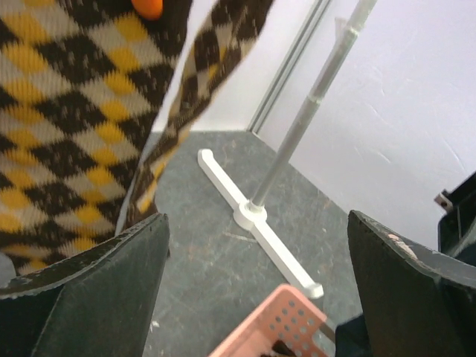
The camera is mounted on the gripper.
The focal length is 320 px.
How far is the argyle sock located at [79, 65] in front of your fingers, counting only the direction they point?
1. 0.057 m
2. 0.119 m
1
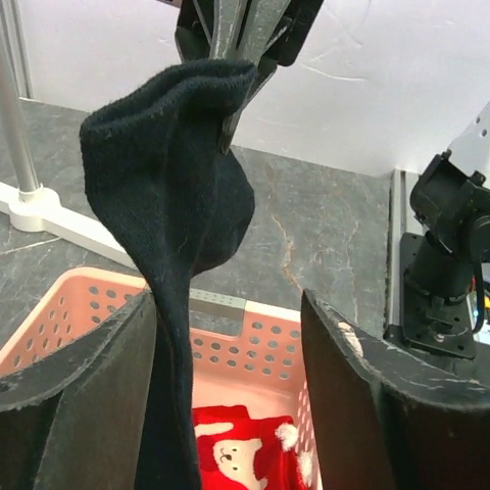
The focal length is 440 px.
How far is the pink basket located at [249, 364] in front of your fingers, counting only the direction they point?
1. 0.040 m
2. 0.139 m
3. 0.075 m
3
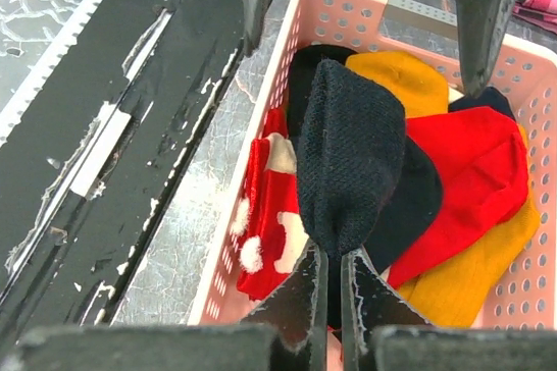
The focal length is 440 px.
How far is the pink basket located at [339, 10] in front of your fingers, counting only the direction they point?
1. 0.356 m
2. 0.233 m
2
